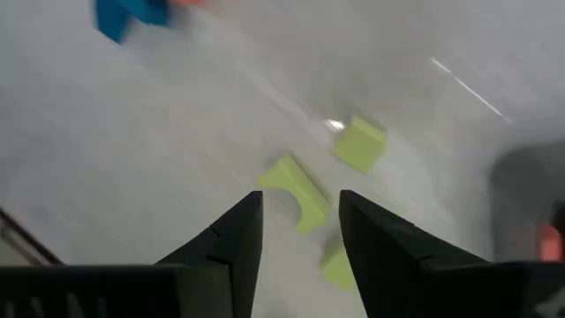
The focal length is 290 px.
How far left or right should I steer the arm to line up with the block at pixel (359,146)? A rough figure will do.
right: 5 cm
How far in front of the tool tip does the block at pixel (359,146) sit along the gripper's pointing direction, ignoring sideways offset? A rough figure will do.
10 cm
